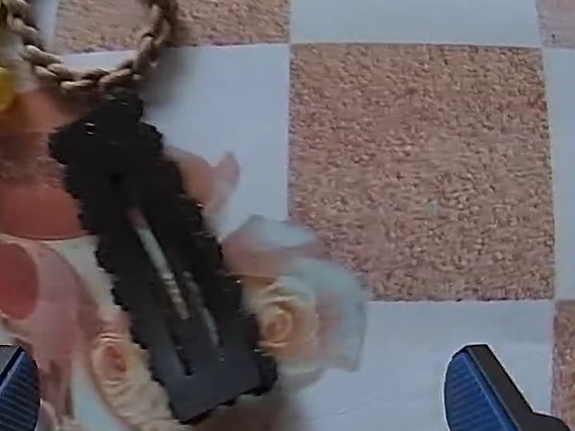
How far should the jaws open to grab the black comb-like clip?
2.8 cm
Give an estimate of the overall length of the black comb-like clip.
7.8 cm
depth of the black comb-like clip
14.8 cm
